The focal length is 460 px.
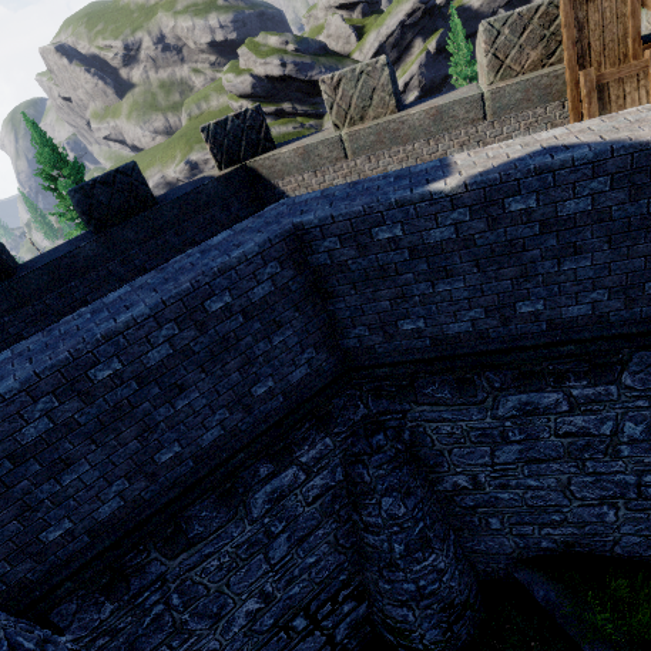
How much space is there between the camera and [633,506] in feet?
29.7

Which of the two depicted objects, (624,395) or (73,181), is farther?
(73,181)

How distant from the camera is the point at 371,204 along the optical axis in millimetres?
5635

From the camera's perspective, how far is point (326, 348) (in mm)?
6954

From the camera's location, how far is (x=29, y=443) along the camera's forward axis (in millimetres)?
5018

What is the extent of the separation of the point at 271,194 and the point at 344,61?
56.4 m

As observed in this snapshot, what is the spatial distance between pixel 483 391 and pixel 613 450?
8.67ft

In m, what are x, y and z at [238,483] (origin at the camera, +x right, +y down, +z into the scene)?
(-1.43, 2.57, 7.52)

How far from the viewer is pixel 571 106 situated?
7.77 metres

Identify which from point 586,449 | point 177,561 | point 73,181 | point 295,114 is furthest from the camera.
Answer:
point 295,114

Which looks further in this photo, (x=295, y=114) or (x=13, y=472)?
(x=295, y=114)

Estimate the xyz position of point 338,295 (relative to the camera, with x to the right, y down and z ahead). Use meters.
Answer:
(0.18, -0.44, 6.53)

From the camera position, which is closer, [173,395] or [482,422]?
[173,395]

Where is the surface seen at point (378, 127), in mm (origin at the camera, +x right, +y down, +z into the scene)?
(1018, -3880, 8808)

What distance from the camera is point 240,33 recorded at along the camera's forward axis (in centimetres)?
7112

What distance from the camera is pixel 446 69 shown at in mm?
59497

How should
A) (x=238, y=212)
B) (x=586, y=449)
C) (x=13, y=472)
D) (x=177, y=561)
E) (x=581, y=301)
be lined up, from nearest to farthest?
(x=13, y=472) → (x=581, y=301) → (x=177, y=561) → (x=586, y=449) → (x=238, y=212)

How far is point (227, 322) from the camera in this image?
19.3ft

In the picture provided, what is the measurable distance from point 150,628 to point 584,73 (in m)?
11.3

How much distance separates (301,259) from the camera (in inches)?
243

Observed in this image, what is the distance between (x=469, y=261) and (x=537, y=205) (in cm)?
101

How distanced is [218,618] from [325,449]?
3561mm

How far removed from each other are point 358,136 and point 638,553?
1047 centimetres
